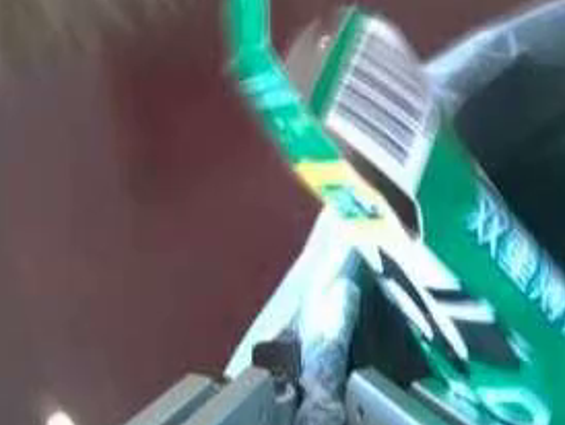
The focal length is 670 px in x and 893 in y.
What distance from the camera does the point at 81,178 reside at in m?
0.82

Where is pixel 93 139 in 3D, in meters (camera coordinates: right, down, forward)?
(-0.248, -0.074, 0.867)

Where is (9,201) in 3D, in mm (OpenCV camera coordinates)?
(-332, -12, 801)

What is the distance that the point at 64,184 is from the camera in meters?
0.82

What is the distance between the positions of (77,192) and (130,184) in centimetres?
6.5

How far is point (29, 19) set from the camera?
4.264 ft

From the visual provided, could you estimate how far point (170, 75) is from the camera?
0.94 m

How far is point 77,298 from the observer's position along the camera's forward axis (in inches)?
28.48

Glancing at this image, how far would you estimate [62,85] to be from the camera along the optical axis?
3.051 feet

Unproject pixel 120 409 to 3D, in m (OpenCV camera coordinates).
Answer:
(-0.157, 0.140, 0.653)

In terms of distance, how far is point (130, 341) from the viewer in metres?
0.70

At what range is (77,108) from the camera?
899 millimetres

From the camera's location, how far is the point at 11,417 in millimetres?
645

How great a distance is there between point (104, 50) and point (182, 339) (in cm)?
40.7
